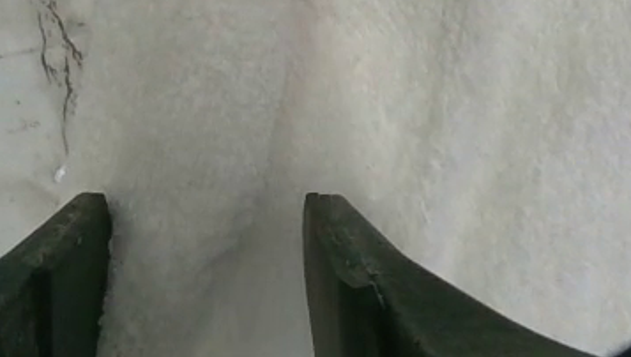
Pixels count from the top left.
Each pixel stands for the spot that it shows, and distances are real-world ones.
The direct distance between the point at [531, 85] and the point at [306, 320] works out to three inches.
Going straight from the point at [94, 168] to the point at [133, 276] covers one inch.
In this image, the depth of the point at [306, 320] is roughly seven inches.
